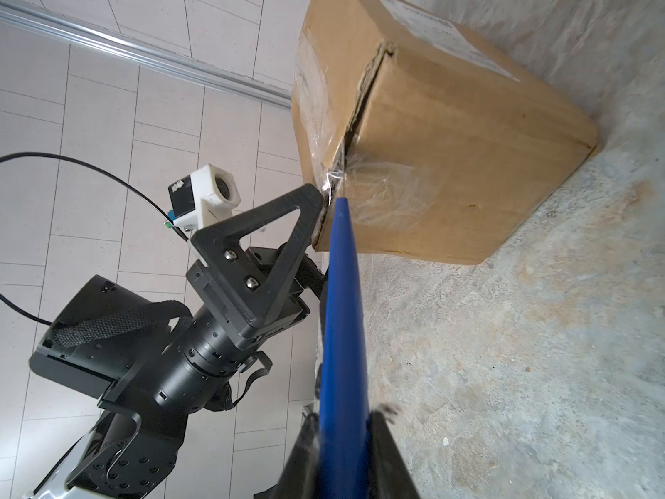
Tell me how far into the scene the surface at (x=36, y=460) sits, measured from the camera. 20.8 inches
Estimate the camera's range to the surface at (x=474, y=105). 5.7 inches
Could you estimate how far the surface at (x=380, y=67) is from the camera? 5.1 inches
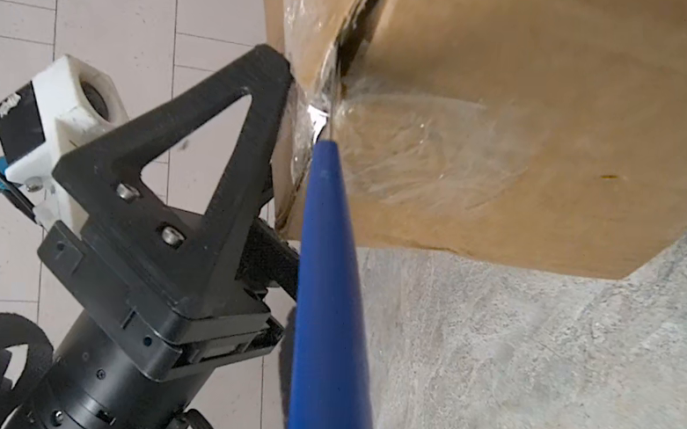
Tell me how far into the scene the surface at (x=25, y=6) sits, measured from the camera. 26.4 inches
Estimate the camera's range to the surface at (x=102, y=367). 8.3 inches
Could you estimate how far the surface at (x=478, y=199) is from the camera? 8.0 inches
